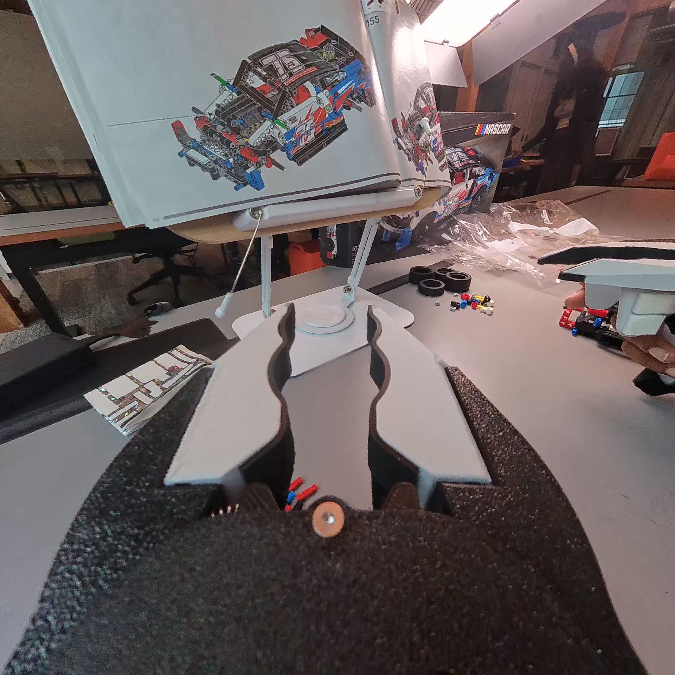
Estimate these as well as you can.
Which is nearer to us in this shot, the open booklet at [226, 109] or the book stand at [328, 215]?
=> the open booklet
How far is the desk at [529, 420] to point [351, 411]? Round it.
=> 16 cm
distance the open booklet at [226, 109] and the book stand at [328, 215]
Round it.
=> 11 cm
